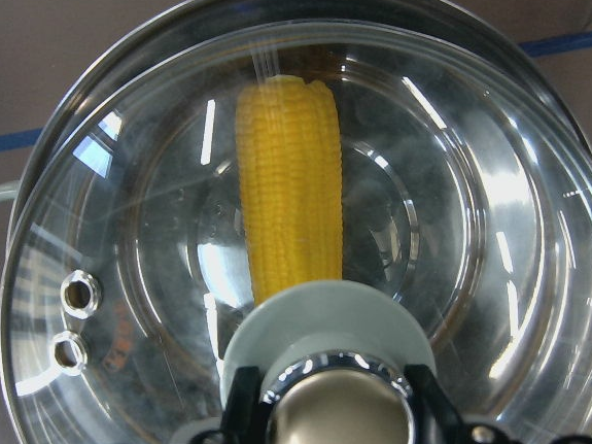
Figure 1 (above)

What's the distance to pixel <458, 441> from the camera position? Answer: 11.1 centimetres
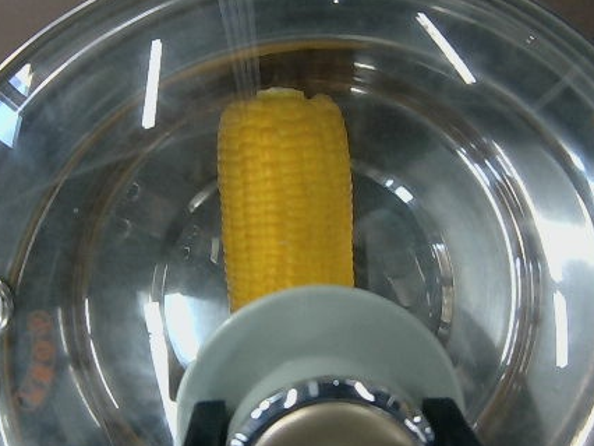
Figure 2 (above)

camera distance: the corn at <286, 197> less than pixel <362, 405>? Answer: No
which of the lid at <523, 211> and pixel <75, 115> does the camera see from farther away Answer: The lid at <523, 211>
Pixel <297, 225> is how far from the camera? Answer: 23.2 centimetres
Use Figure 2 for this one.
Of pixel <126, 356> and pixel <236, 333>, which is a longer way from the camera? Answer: Pixel <126, 356>
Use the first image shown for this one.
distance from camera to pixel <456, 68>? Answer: 18.4 centimetres
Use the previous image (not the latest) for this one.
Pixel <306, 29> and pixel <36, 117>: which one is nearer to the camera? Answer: Pixel <306, 29>
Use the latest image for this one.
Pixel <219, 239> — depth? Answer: 28.1 centimetres
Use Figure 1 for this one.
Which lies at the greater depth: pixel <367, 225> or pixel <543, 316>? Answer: Pixel <367, 225>
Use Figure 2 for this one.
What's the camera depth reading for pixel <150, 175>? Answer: 24.3 centimetres
